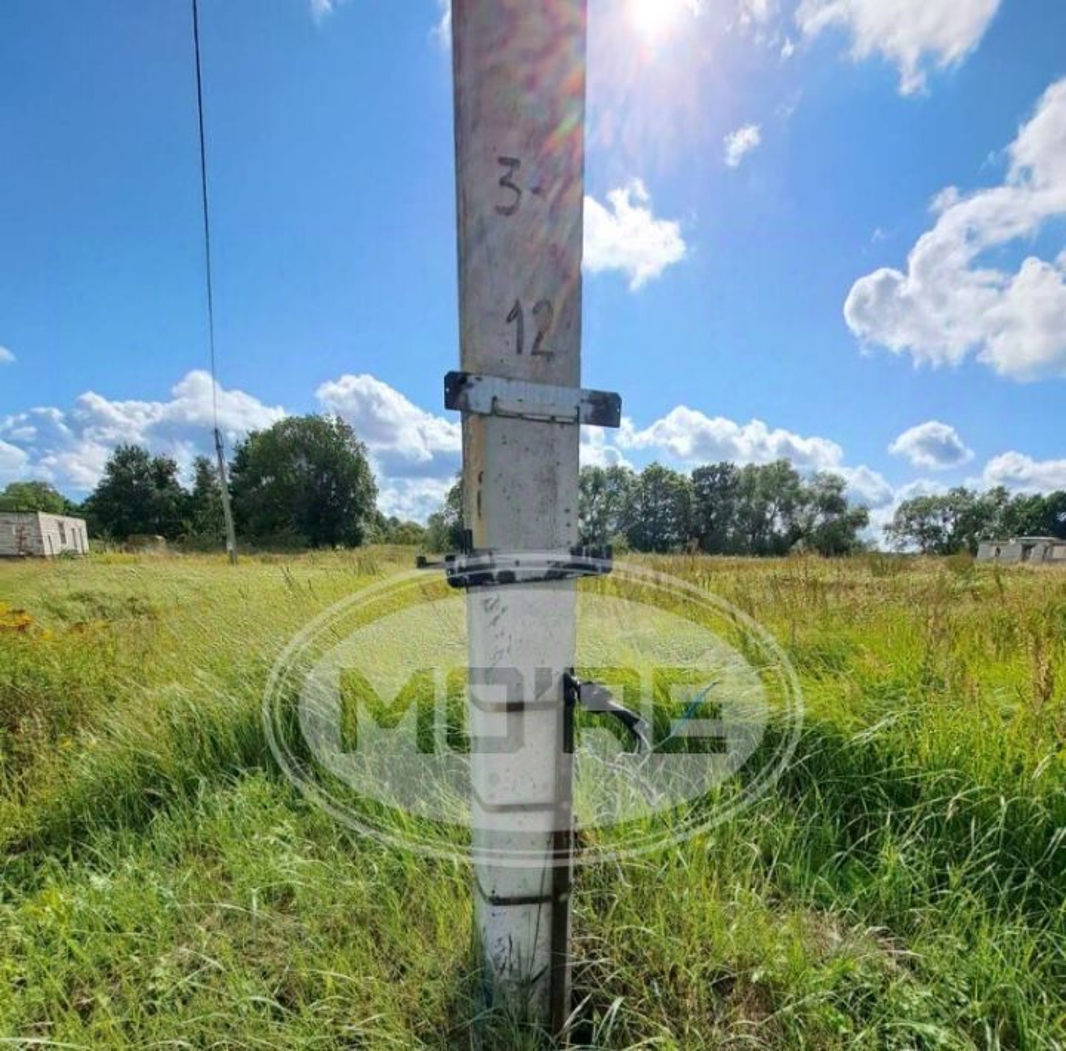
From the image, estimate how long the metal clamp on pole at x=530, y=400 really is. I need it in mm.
274 mm
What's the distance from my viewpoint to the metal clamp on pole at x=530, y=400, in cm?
91.4 cm
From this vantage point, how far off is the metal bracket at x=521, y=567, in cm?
91.7 cm
